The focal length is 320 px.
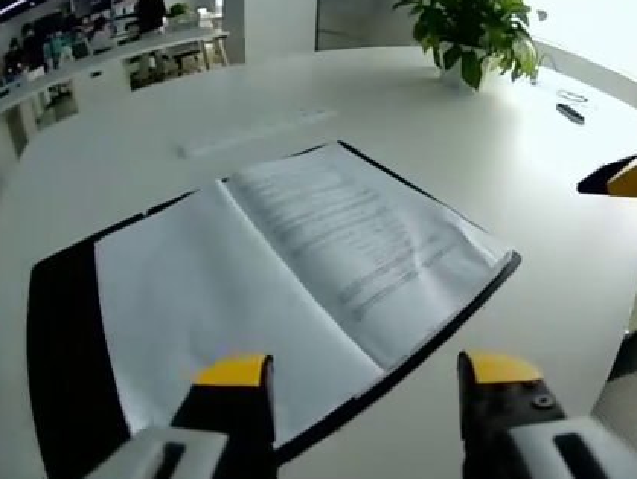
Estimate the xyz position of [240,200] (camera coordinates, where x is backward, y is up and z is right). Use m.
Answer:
(-0.356, 0.043, -0.090)

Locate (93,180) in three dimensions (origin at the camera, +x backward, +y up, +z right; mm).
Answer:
(-430, 84, -377)

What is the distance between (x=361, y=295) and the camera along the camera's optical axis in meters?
0.258

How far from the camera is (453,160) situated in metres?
0.436

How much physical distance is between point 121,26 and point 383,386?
16.385 feet

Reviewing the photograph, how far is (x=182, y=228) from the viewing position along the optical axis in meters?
0.332

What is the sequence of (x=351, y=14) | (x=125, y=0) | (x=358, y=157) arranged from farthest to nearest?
(x=125, y=0) > (x=351, y=14) > (x=358, y=157)

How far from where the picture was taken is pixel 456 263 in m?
0.276

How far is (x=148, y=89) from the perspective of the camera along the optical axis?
0.808m

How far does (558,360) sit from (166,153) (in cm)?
58.4

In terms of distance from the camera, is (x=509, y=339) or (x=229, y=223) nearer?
(x=509, y=339)

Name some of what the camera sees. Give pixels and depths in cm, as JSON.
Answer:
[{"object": "potted plant", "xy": [474, 26], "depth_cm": 58.2}, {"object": "folder", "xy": [316, 249], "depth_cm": 29.6}]

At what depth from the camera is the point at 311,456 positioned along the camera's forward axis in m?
0.174

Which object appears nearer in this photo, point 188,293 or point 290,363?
point 290,363

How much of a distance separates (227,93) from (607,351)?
83.8 centimetres

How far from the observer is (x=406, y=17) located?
2339 mm

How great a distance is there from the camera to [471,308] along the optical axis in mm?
250

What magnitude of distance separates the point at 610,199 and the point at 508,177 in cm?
20.3
